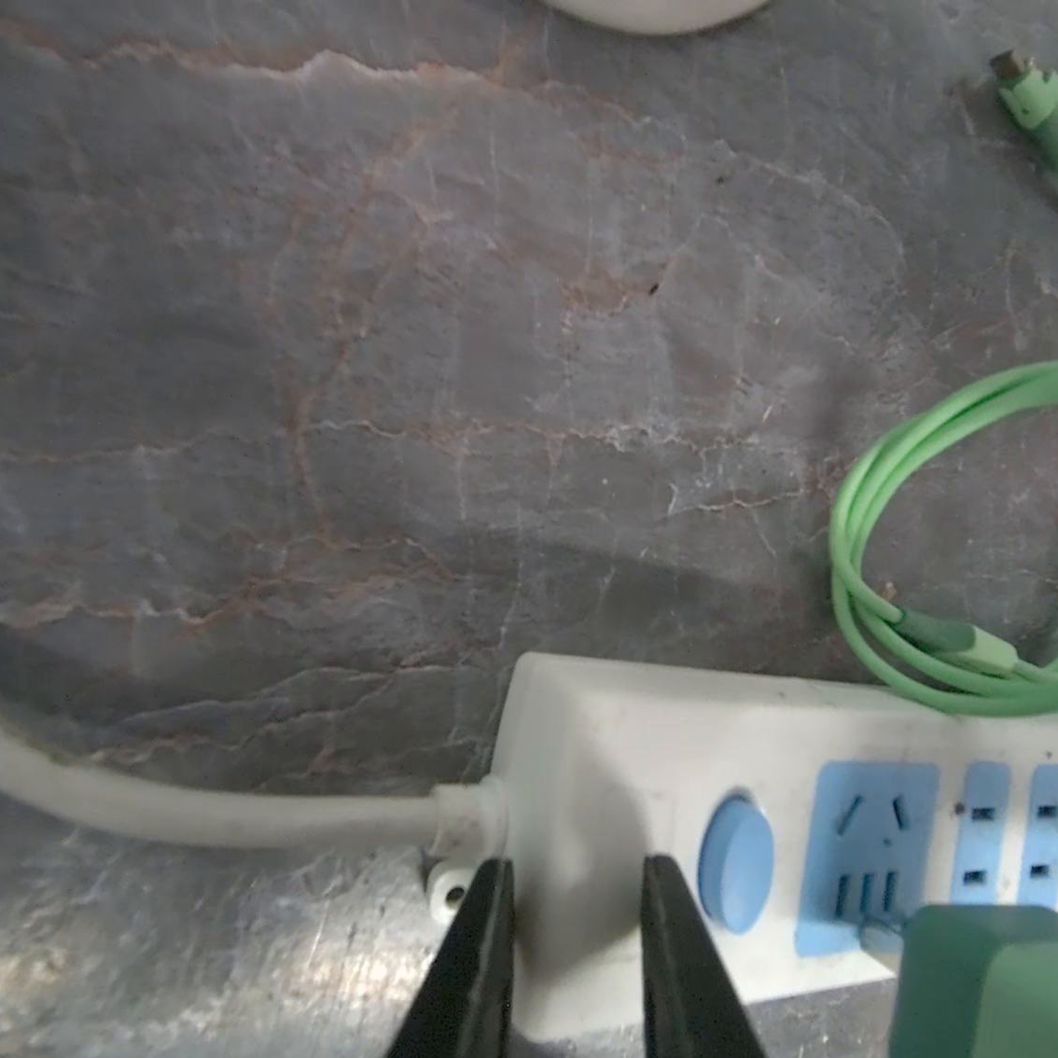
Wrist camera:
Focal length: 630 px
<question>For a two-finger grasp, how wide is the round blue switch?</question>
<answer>13 millimeters</answer>
